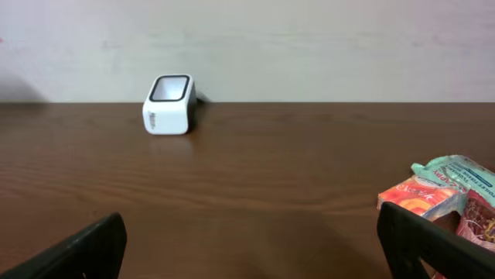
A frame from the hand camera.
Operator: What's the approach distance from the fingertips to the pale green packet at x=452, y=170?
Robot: 0.207 m
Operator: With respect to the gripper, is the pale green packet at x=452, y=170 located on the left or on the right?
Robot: right
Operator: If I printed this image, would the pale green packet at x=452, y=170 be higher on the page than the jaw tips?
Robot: yes
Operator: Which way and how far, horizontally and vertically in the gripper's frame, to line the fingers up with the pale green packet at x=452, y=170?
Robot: 0.269 m right; 0.102 m down
